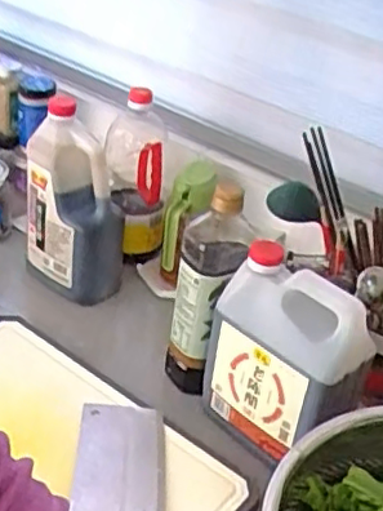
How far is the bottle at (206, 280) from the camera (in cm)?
88.0
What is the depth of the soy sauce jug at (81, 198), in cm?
103.0
